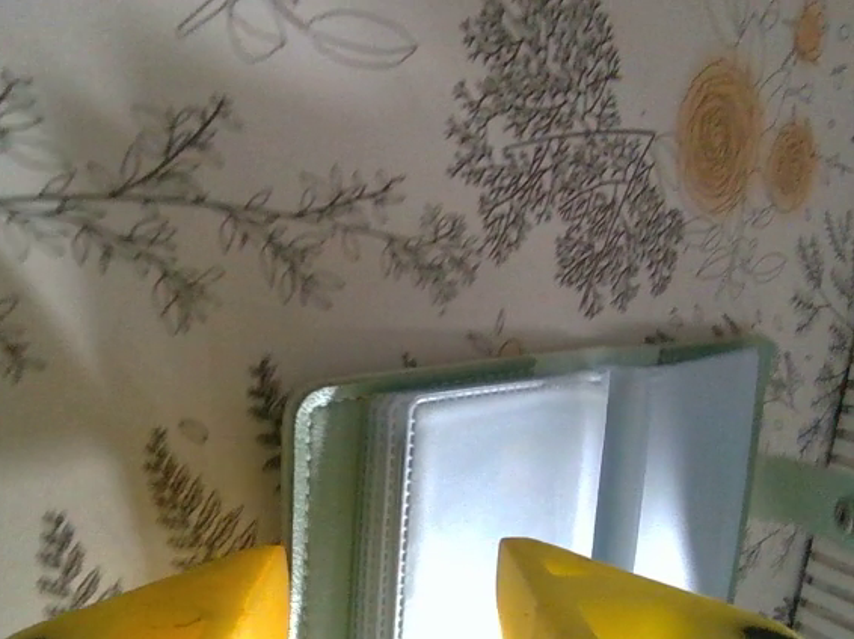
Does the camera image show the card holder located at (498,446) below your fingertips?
No.
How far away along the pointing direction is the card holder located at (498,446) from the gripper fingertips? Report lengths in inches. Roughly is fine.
Roughly 1 inch ahead of the tips.
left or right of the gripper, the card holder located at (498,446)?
I'd say right.
